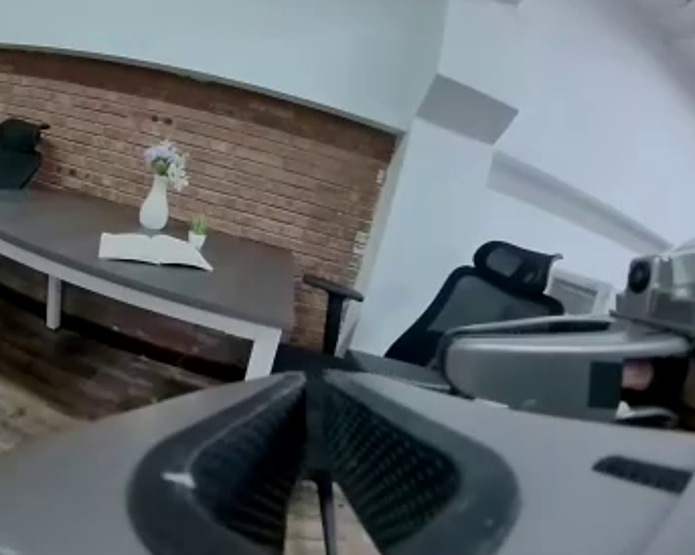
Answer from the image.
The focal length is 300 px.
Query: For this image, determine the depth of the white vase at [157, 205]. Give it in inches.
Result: 38.5 in
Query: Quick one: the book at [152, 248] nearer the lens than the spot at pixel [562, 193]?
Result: yep
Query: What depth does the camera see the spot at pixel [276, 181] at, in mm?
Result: 1336 mm
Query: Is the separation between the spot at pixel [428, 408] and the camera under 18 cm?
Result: yep
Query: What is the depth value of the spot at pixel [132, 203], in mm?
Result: 1226 mm
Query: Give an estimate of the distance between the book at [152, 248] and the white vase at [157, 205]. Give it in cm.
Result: 32.0 cm
